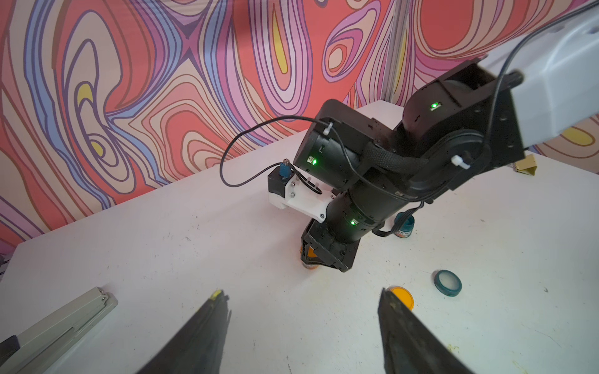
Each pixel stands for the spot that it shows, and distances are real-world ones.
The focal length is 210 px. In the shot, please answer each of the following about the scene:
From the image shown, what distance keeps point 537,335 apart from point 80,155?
0.82m

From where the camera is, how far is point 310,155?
19.2 centimetres

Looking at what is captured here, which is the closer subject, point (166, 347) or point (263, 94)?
point (166, 347)

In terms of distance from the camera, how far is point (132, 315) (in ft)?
1.05

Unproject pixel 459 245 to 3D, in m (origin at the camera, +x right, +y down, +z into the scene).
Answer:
(0.273, 0.100, 0.361)

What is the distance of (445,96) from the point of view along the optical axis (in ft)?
0.57

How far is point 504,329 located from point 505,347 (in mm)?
21

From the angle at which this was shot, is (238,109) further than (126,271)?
Yes

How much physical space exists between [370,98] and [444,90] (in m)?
0.74

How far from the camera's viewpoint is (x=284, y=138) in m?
0.68

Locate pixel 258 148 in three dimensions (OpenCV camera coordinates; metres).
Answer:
(-0.129, -0.102, 0.651)

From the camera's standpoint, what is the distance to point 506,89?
0.14 metres

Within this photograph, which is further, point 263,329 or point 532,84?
point 263,329

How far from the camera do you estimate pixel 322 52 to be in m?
0.65

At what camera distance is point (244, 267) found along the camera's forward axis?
0.36 m

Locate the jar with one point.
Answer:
(310, 257)

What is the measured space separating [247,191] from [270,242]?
0.517 feet

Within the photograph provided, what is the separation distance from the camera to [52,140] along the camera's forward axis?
0.41m
